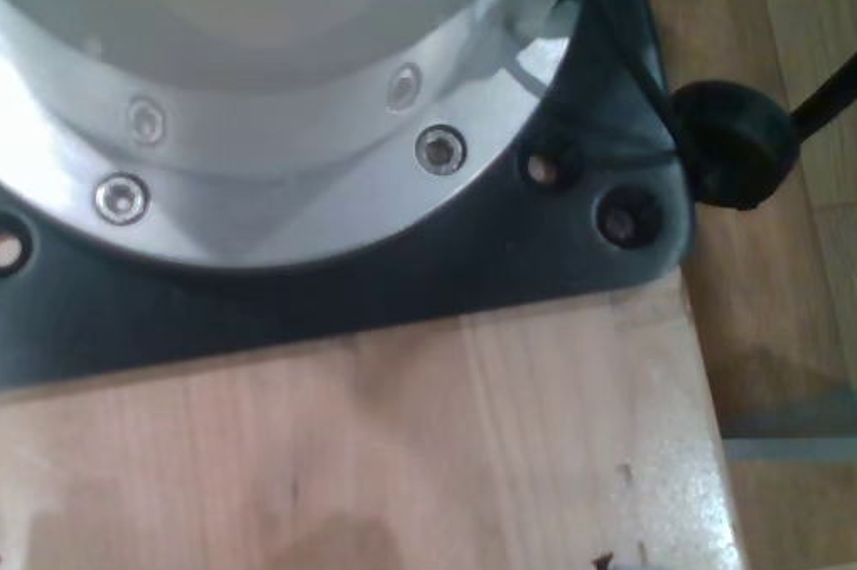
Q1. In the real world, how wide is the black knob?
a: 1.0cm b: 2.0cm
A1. b

